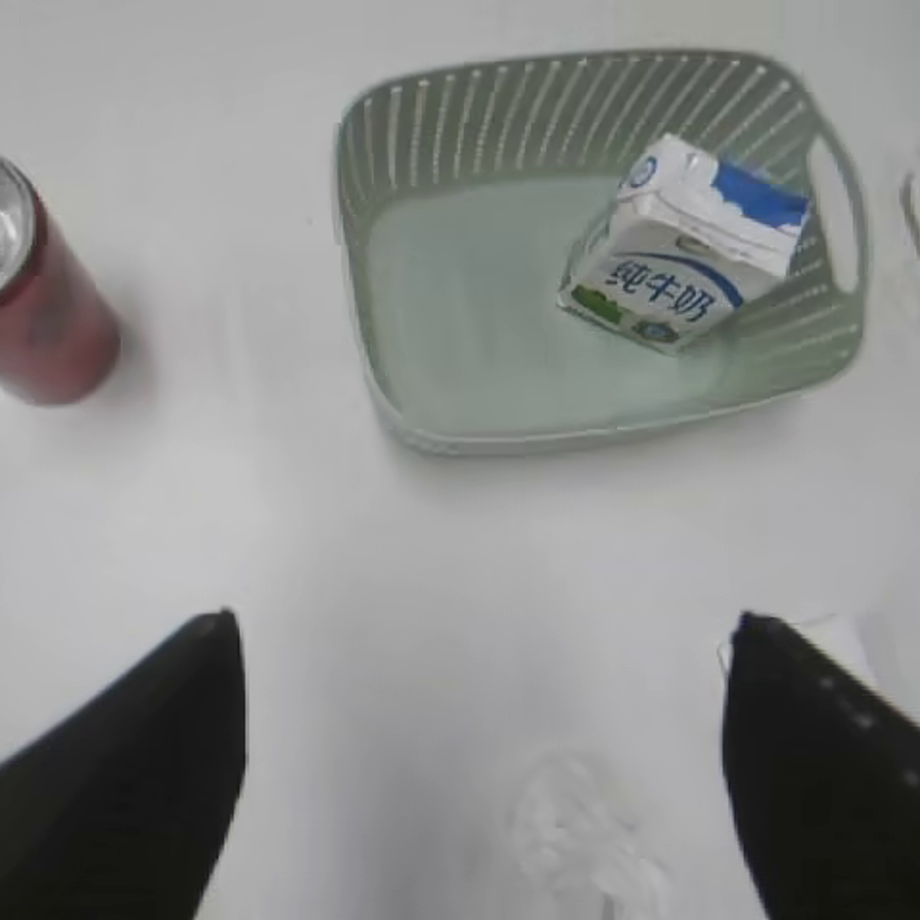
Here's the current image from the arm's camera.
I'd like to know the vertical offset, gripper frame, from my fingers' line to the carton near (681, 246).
up: 1.4 centimetres
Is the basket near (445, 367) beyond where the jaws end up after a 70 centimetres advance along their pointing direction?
no
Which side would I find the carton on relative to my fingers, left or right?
right
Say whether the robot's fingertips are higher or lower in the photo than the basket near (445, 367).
lower
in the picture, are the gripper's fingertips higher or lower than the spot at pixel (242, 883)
higher
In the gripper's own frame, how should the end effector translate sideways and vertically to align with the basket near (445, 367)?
left: 1.5 centimetres, then down: 5.4 centimetres
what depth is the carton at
about 35.9 centimetres
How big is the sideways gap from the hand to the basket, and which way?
left: 1.5 centimetres
